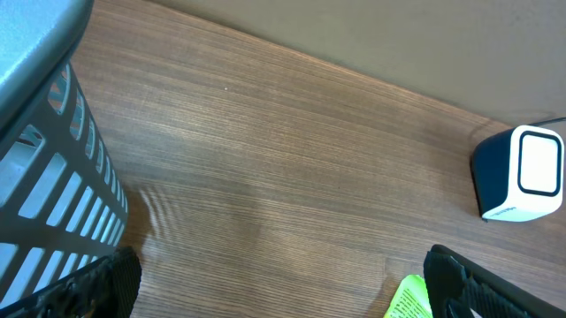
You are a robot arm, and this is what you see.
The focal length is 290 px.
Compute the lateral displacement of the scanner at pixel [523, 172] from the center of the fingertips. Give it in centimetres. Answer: 31.3 centimetres right
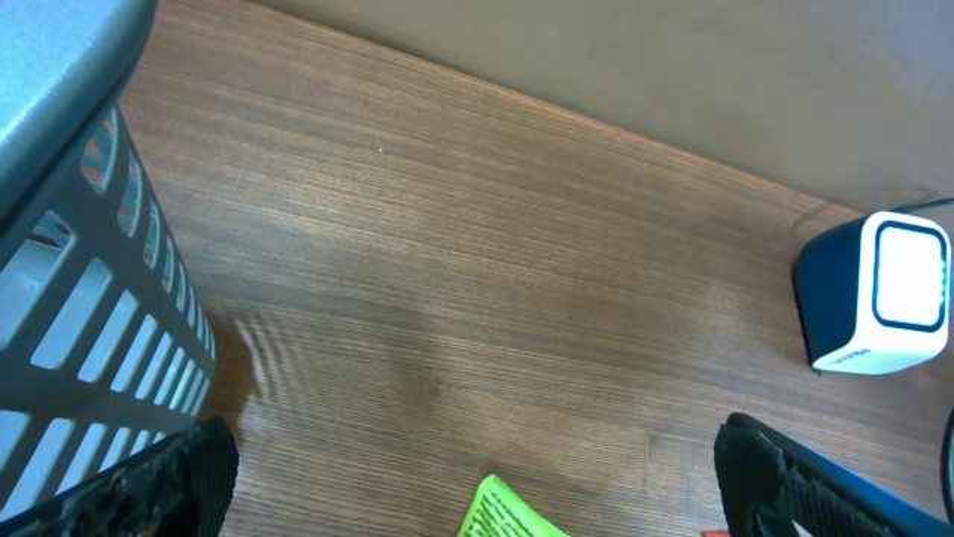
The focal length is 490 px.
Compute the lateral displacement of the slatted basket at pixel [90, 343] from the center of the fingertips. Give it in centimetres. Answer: 11.2 centimetres left
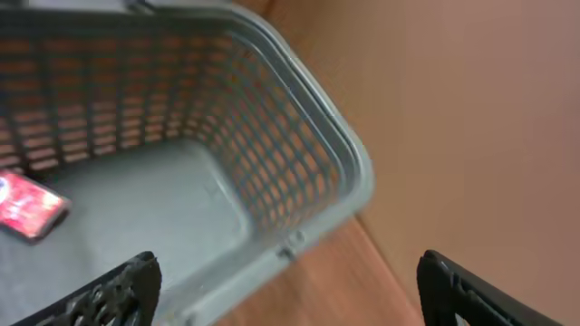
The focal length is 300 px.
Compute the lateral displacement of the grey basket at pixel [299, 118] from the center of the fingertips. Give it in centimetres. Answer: 1.0 centimetres right
